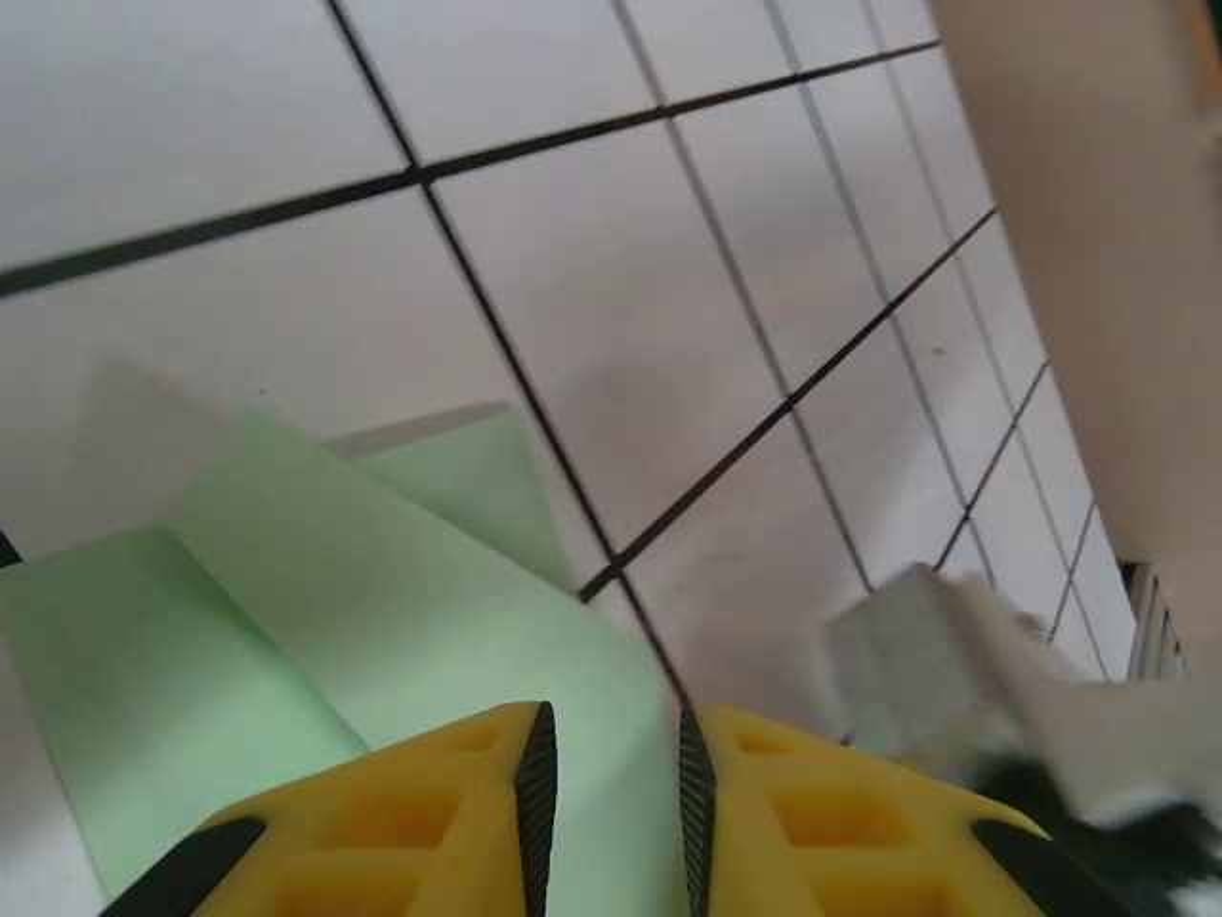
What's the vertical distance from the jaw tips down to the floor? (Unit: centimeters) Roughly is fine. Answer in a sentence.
The tips are 6 cm up.
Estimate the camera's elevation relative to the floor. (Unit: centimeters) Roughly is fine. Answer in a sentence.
It's 13 cm up.
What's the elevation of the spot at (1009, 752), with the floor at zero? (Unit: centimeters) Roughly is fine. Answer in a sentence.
Its height is 9 cm.
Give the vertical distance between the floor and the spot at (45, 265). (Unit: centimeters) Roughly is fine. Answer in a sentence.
Its height is 0 cm.
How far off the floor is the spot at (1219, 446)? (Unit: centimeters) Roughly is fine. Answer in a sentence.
It's 6 cm up.
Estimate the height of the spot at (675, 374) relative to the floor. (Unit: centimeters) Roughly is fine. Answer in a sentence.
Its height is 0 cm.
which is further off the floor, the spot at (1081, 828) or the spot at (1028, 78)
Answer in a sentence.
The spot at (1081, 828) is higher.
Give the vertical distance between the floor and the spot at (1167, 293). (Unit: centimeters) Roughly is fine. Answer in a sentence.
It's 6 cm up.
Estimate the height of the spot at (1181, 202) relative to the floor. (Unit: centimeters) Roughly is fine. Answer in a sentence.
Its height is 8 cm.
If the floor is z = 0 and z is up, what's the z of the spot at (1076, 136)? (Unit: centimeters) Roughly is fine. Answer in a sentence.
It's 4 cm up.
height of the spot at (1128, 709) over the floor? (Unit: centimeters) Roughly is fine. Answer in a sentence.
Its height is 11 cm.
